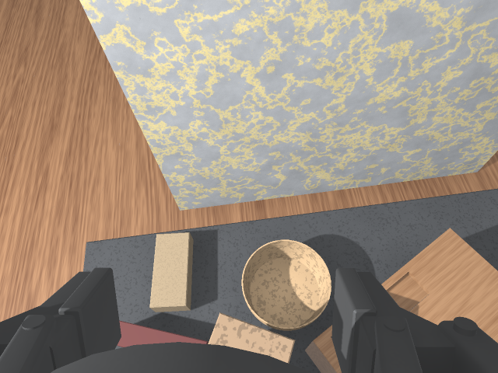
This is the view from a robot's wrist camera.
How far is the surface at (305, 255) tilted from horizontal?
82°
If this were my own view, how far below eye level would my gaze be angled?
60°
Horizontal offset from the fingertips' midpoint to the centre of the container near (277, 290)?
7.8 cm
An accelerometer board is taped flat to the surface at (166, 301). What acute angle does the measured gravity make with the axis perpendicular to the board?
0°
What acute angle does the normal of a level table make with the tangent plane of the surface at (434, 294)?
90°
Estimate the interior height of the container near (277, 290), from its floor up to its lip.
3.8 cm
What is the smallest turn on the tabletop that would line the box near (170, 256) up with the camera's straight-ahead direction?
2°
